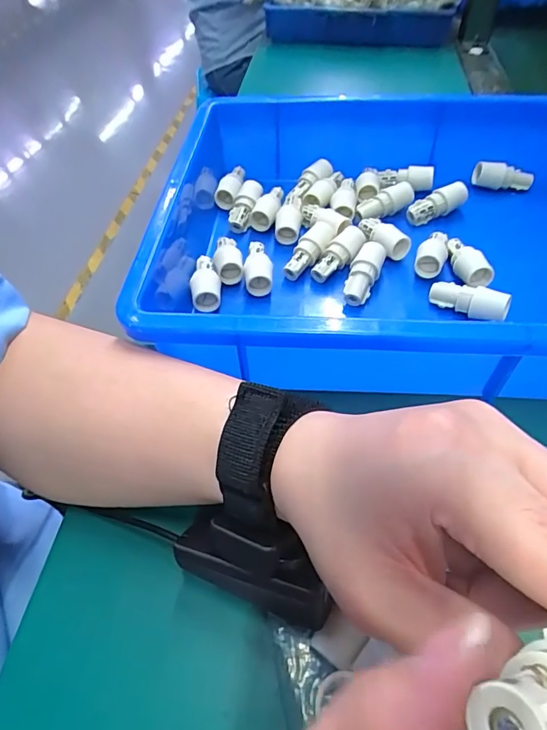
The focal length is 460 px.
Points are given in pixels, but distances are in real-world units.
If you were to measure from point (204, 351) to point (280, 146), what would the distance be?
12.67 inches

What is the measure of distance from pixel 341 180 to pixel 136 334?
0.273 m

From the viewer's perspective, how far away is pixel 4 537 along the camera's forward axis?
0.335 m

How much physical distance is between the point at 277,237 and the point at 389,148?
0.168m

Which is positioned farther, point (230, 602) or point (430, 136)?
point (430, 136)

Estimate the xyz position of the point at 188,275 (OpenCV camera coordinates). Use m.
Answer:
(-0.065, -0.068, 0.352)

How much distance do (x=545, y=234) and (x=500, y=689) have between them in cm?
42.6

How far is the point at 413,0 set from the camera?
2.255 feet

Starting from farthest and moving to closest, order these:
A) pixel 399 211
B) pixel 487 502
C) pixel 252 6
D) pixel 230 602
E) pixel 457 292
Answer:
pixel 252 6
pixel 399 211
pixel 457 292
pixel 230 602
pixel 487 502

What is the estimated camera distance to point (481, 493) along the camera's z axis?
0.111 metres

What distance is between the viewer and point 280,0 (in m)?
0.786

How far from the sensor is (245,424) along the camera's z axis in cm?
18.8

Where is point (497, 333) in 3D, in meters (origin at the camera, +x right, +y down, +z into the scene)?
(0.111, -0.016, 0.229)

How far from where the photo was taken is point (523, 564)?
10.6 centimetres

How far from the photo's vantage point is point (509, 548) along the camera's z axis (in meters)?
0.107

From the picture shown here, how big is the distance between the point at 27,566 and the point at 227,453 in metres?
0.229

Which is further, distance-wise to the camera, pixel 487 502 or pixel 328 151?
pixel 328 151

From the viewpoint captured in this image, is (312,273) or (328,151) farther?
(328,151)

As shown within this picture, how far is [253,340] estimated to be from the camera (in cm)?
24.2

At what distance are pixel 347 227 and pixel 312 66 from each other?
68.2 centimetres

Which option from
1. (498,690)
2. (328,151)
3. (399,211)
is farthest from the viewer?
(328,151)

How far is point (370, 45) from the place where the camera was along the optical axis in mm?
806

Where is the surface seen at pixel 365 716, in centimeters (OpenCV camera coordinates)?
(1.7, 6.7, 8.8)
